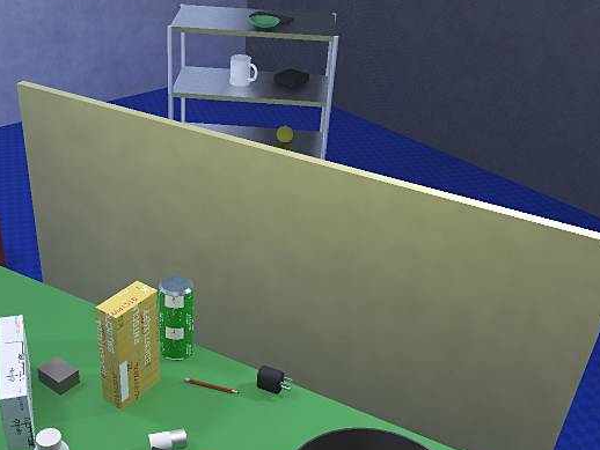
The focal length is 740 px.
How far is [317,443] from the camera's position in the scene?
0.977 m

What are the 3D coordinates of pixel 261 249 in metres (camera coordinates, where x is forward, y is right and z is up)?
(1.397, -0.073, -0.046)

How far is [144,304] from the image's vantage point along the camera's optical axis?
3.307 feet

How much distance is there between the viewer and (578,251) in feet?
3.717

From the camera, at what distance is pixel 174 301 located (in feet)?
3.578

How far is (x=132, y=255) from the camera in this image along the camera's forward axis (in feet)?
5.119

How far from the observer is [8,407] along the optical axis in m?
0.922

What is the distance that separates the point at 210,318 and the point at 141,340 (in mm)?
509

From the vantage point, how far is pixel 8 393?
920 mm

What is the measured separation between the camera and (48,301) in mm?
1258

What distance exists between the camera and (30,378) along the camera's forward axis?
1.078 meters

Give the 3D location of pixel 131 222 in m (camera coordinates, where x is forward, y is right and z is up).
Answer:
(1.520, -0.351, 0.006)

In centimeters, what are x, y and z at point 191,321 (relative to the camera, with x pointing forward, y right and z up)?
(113.1, -16.8, -14.9)
